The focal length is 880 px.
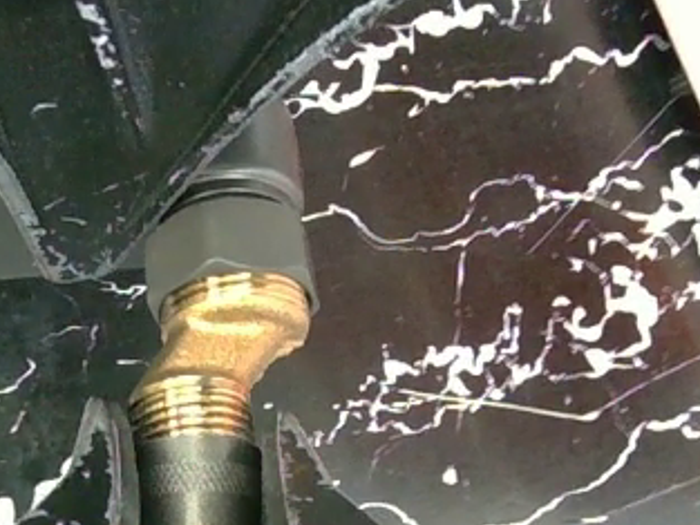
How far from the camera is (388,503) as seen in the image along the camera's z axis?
25.8 centimetres

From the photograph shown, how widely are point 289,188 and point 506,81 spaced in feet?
0.600

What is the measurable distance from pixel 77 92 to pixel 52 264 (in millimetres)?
40

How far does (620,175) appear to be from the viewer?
1.103ft

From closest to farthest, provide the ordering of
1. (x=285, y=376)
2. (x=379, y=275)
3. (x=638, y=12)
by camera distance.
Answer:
(x=285, y=376), (x=379, y=275), (x=638, y=12)

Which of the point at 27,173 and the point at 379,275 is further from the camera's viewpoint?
the point at 379,275

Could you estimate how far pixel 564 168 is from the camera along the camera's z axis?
0.323 metres

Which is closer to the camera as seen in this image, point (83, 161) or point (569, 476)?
point (83, 161)

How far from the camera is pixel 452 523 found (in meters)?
0.267

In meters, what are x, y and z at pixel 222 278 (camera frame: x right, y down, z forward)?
(-0.021, 0.003, 0.139)

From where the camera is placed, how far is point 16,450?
209 millimetres

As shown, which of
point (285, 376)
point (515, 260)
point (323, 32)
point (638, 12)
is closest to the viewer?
point (323, 32)

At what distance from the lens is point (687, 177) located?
353 millimetres

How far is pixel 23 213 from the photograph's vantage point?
13.7 cm

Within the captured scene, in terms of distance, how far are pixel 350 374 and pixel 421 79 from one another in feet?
0.342

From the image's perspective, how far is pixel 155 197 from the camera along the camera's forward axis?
141mm

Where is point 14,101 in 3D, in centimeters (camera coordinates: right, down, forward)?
(-4.7, -2.3, 11.8)

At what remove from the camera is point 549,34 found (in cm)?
33.5

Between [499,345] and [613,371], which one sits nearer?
[499,345]

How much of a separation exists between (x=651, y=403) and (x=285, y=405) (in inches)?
5.53

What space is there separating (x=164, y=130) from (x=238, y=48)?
18 millimetres

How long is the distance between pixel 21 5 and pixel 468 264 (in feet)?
0.672

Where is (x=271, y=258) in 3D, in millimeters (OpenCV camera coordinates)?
(-13, -1, 143)
